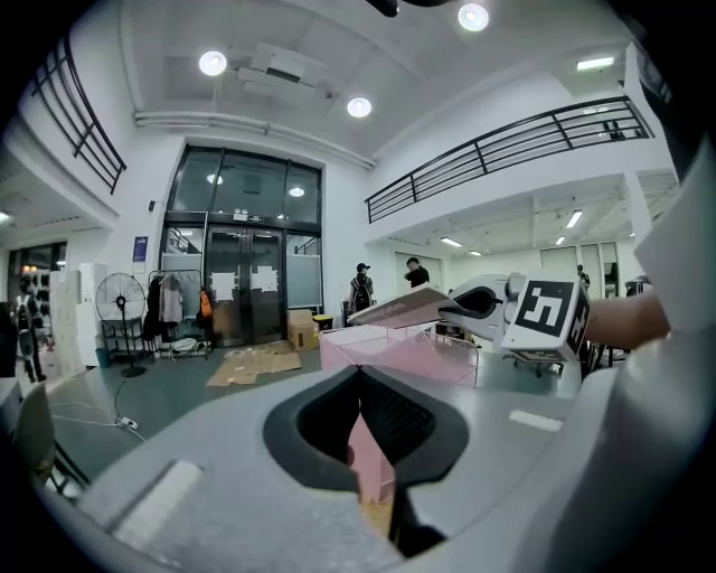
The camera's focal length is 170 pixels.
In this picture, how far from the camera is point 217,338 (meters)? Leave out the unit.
2.640
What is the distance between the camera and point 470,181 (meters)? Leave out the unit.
2.211
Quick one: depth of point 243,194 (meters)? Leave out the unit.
2.934
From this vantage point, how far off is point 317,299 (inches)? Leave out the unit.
153.7
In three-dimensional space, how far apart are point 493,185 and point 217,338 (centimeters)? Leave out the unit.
547.3
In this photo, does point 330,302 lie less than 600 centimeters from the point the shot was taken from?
yes
